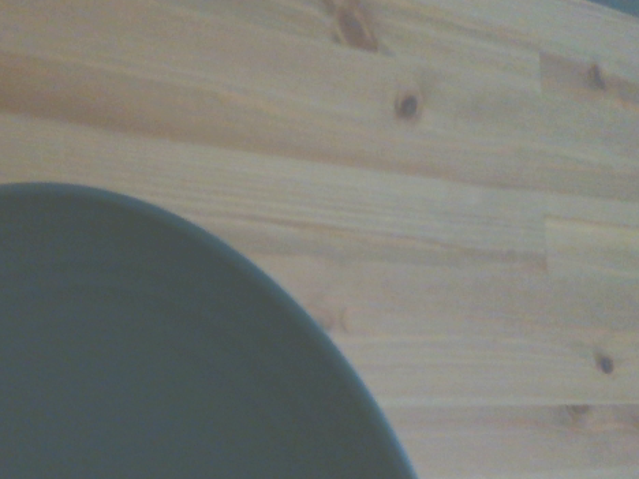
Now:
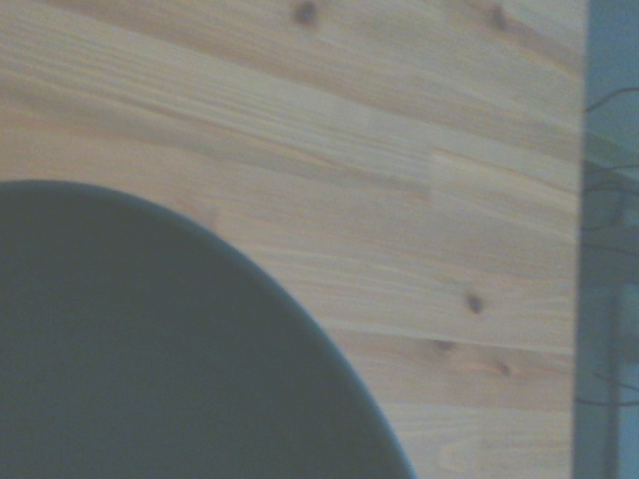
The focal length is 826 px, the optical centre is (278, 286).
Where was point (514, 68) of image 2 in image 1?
[617, 123]
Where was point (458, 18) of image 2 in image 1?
[556, 85]
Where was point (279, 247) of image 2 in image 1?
[407, 336]
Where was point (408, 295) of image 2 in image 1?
[537, 364]
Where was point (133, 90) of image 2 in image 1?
[262, 211]
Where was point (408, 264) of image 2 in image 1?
[533, 333]
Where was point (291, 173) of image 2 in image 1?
[412, 263]
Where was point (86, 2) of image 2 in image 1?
[215, 138]
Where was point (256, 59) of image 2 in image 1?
[368, 162]
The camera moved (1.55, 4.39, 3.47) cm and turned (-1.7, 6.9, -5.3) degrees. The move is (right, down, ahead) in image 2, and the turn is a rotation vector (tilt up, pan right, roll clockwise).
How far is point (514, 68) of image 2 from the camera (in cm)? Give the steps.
Same point in image 1: (617, 123)
Lens distortion: small
Corrected for the turn = (617, 123) rotated by (1.7, -6.9, 5.3) degrees = (521, 131)
Disparity in y = 131 - 68 = 63 px
Pixels from centre = 131 - 286 = -155 px
Depth = (focal length * move down - pixels from centre * move ahead) / disparity = (826 * 4.39 - (-155) * 3.47) / 63 = (3626.14 - (-537.85)) / 63 = 4163.99 / 63 = 66.1 cm
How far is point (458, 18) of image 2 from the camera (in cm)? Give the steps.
Same point in image 1: (556, 85)
Lens distortion: small
Corrected for the turn = (556, 85) rotated by (1.7, -6.9, 5.3) degrees = (469, 87)
Disparity in y = 87 - 18 = 69 px
Pixels from centre = 87 - 286 = -199 px
Depth = (focal length * move down - pixels from centre * move ahead) / disparity = (826 * 4.39 - (-199) * 3.47) / 69 = (3626.14 - (-690.53)) / 69 = 4316.67 / 69 = 62.6 cm
